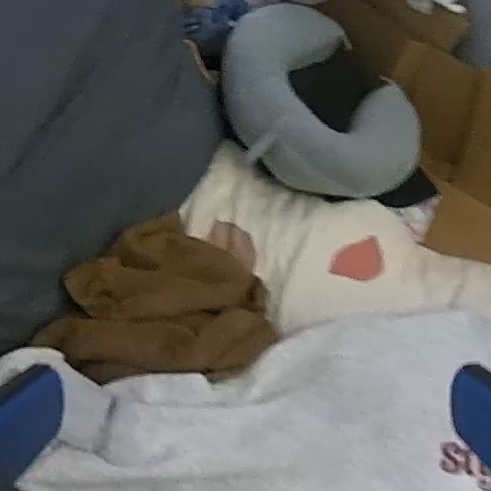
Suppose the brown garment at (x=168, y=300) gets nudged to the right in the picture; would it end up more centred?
yes

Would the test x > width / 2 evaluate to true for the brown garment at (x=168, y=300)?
no

